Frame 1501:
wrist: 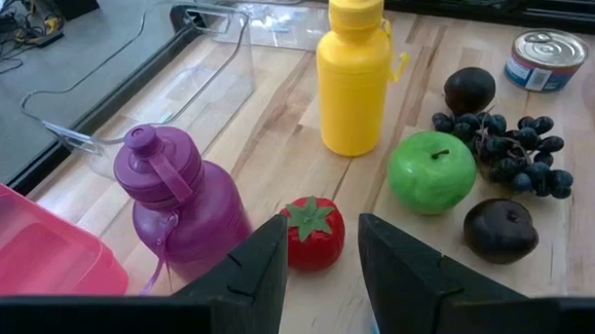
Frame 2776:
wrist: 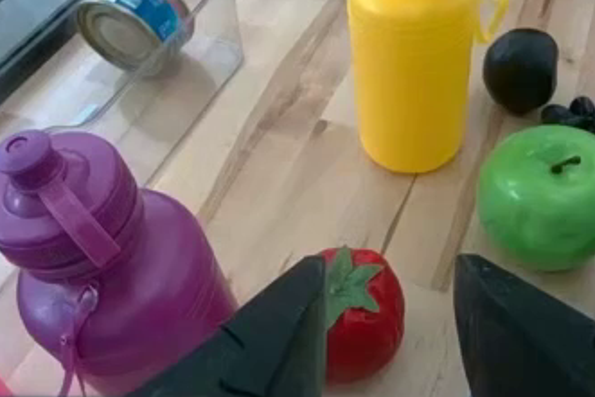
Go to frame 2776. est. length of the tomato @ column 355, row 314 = 6 cm
